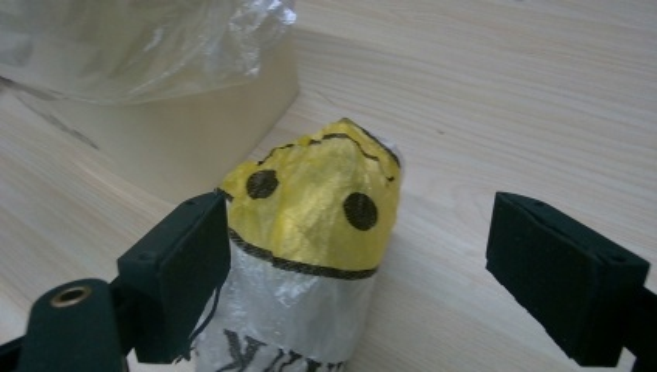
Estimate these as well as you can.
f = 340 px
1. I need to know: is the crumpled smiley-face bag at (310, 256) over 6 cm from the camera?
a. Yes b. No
a
